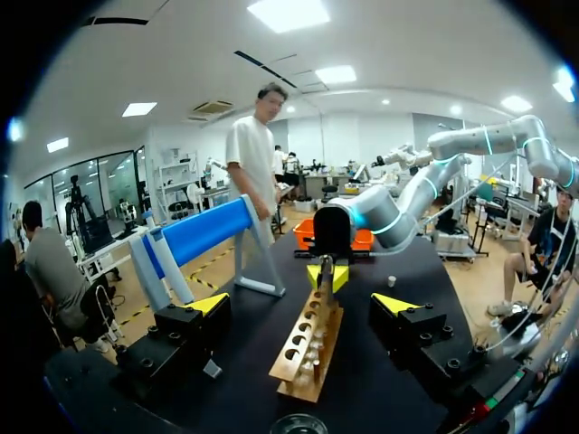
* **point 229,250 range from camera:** 254.2 cm
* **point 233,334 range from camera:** 36.4 cm
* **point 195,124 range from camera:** 412.2 cm
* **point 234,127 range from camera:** 89.7 cm
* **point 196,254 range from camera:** 29.9 cm
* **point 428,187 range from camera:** 45.5 cm
